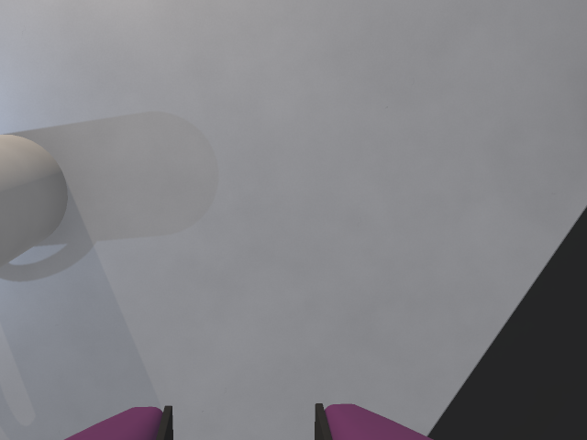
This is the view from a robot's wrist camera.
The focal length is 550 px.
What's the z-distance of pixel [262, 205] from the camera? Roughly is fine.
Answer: 32 cm
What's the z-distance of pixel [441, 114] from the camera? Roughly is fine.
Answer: 32 cm
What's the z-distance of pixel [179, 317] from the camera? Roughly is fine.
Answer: 33 cm
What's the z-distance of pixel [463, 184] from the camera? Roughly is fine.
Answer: 33 cm
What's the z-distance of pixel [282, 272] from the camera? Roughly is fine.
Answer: 33 cm
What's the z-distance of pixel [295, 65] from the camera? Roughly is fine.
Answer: 31 cm
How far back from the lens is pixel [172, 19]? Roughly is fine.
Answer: 30 cm
